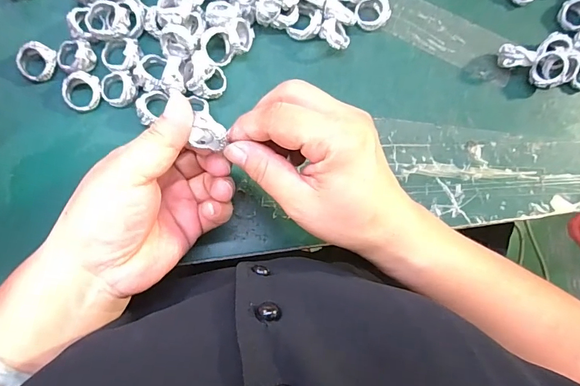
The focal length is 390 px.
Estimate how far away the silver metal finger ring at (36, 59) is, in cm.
29.1
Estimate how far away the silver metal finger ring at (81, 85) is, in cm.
29.3
